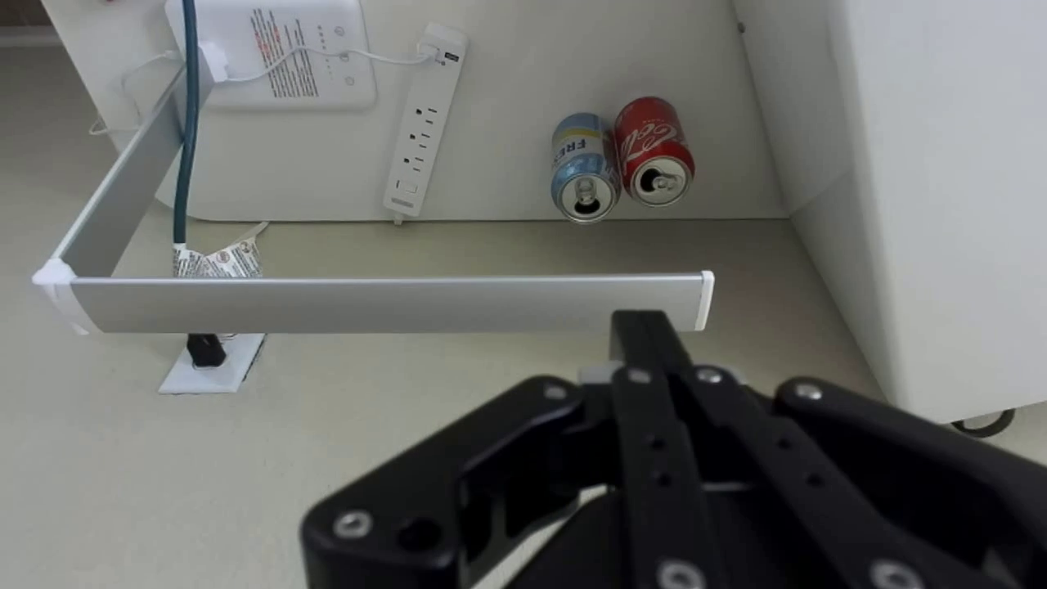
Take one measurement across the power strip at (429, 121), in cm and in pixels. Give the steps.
True size ≈ 4.3 cm
Opposite edges: (402, 115), (445, 125)
Size in the image = √((445 − 402)² + (125 − 115)²) = 44 px
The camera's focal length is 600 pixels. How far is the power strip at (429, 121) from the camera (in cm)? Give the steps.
Distance = focal length × true size ÷ size in the image = 600 × 4.3 ÷ 44 = 58.6 cm
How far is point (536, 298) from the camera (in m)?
0.285
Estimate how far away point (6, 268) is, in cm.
68.5
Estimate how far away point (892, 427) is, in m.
0.108
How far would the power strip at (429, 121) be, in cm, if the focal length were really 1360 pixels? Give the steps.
Distance = focal length × true size ÷ size in the image = 1360 × 4.3 ÷ 44 = 132.9 cm
